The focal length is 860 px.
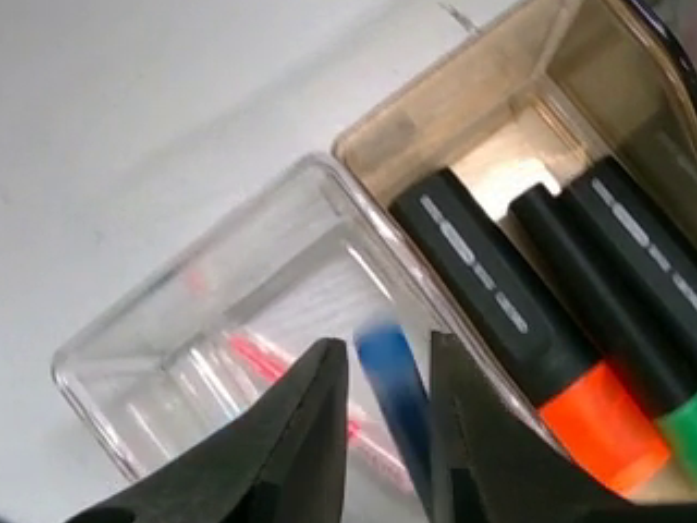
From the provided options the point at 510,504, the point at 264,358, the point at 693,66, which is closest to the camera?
the point at 510,504

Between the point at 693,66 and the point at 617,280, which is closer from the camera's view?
the point at 693,66

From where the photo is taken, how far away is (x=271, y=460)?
0.316ft

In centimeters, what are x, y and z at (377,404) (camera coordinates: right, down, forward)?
(0.9, 4.2, 25.3)

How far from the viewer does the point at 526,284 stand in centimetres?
23.5

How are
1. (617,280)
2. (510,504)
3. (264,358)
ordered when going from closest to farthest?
(510,504), (617,280), (264,358)

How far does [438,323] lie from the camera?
254 millimetres

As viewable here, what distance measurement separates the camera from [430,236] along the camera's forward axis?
24.0 cm

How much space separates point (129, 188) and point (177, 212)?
1.6 centimetres

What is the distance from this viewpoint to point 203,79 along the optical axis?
27.0 cm

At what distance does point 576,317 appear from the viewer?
0.241 meters

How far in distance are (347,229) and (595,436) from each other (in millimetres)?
94

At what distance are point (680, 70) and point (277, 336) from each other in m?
0.134

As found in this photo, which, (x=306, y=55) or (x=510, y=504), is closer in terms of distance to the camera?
(x=510, y=504)

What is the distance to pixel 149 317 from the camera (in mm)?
260

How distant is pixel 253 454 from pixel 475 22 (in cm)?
20.7

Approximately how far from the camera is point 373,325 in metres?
0.256

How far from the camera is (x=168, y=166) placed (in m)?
0.266

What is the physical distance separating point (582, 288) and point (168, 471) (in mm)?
170

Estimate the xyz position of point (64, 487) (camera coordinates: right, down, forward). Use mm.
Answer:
(-81, 64, 254)

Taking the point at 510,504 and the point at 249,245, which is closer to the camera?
the point at 510,504

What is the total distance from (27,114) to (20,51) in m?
0.021

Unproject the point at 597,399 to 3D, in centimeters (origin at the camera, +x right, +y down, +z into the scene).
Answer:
(6.7, 3.7, 22.8)
